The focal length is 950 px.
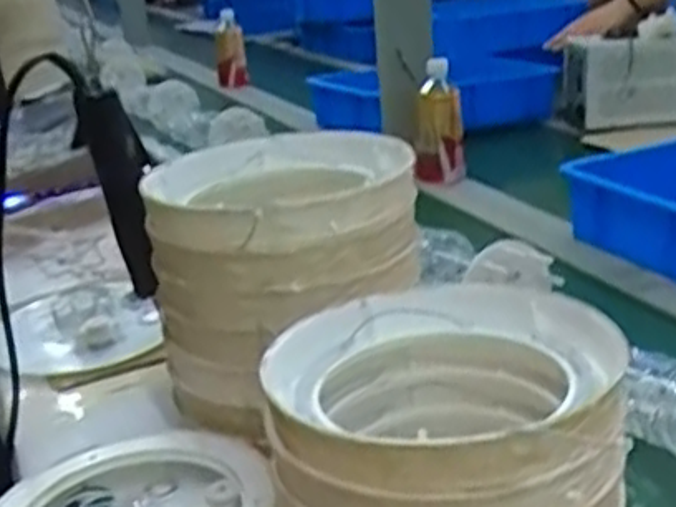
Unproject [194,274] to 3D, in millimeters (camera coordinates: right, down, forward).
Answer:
(-106, 15, 705)

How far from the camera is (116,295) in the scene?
106.9 cm

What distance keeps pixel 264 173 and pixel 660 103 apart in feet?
3.21

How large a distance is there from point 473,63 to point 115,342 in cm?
104.3

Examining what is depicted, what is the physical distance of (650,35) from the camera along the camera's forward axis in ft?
5.16

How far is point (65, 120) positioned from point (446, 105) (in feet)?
1.97

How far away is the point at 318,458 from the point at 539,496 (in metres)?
0.12

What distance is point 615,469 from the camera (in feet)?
1.74

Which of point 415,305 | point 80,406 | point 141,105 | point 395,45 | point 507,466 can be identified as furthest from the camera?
point 141,105

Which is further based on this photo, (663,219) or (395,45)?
(395,45)

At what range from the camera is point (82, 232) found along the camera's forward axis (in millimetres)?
1280

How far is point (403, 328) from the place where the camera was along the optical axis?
0.67 meters

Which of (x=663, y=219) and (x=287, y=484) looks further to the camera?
(x=663, y=219)

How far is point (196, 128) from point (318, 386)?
106.5 centimetres

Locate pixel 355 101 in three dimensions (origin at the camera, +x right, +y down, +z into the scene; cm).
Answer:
(2.9, -25.2, 157.8)

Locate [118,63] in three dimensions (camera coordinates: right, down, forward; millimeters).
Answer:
(-492, -425, 2133)

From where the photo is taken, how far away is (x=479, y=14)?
1.73 metres

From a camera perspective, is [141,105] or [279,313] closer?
[279,313]

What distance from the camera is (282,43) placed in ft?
9.13

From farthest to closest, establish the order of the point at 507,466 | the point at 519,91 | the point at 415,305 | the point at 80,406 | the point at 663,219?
the point at 519,91, the point at 663,219, the point at 80,406, the point at 415,305, the point at 507,466

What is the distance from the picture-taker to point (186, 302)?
73.3cm

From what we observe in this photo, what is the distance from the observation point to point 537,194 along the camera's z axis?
1.69m

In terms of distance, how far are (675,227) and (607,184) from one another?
12.1 centimetres
